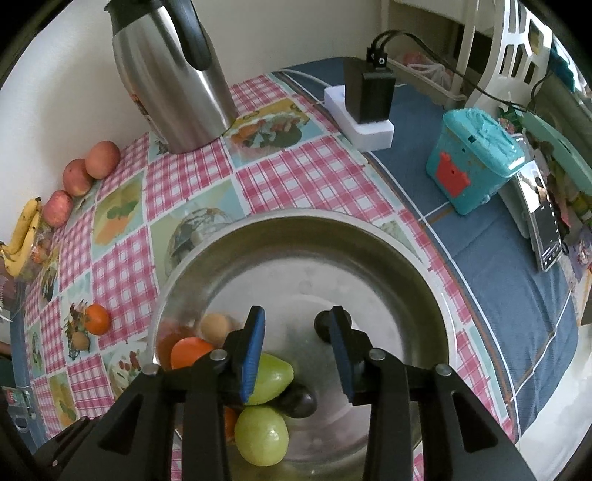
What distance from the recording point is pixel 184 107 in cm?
21.0

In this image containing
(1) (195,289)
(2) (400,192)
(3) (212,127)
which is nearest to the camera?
(1) (195,289)

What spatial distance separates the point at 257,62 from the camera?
309mm

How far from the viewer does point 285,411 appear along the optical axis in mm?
130

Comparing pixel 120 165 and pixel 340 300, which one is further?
pixel 120 165

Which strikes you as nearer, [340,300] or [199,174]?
[340,300]

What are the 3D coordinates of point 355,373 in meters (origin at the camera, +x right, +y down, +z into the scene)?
(0.021, 0.043, 0.071)

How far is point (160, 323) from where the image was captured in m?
0.155

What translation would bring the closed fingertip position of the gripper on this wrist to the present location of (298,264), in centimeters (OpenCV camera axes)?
(0.1, -2.8, 5.7)

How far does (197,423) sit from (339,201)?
0.658 ft

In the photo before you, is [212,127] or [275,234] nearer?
[275,234]

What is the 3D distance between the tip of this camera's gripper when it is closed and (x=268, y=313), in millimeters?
55

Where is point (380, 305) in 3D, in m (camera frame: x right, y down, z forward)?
(0.067, 0.040, 0.165)

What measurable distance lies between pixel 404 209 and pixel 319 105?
19.4cm

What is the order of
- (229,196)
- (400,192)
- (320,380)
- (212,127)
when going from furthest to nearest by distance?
1. (212,127)
2. (229,196)
3. (400,192)
4. (320,380)

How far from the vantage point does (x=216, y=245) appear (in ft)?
0.563

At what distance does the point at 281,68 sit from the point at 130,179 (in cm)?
34.7

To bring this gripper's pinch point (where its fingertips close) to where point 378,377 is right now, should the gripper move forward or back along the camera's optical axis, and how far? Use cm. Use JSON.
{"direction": "back", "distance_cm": 6.2}

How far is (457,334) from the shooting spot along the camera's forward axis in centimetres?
14.8

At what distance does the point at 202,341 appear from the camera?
0.505 ft

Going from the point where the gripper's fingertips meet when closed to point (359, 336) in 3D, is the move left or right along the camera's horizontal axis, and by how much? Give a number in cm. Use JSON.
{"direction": "right", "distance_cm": 2.7}

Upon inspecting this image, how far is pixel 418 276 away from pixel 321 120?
22.6cm

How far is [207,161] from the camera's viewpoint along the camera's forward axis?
0.253 meters

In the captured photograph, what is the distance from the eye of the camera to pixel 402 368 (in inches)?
2.66

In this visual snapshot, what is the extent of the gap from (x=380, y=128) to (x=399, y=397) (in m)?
0.243

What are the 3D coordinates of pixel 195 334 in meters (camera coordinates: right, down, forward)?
(-0.085, 0.069, 0.173)

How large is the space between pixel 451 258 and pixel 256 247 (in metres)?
0.177
